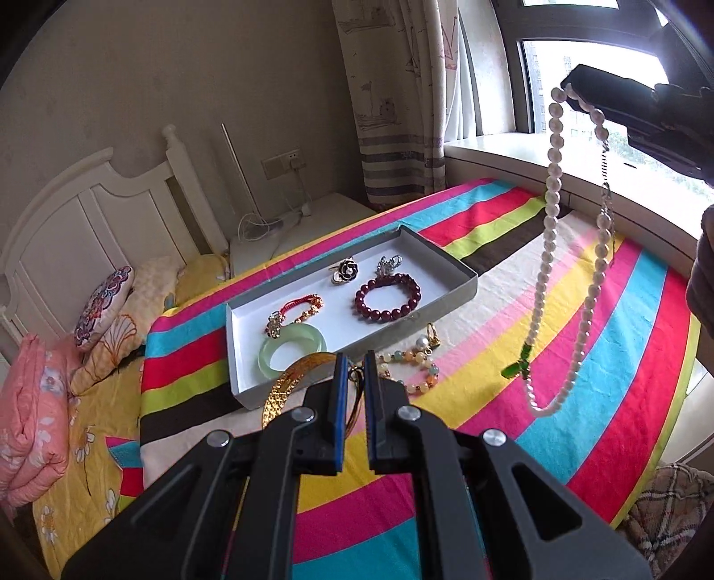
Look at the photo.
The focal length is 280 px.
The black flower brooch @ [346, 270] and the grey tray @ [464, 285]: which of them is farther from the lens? the black flower brooch
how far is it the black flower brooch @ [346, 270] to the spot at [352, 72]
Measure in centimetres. 80.1 cm
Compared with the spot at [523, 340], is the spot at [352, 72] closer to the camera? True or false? false
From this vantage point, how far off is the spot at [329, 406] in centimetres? 8.4 cm
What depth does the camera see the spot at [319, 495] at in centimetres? 17.9 cm
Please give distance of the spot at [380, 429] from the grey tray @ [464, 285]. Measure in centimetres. 24.3 cm
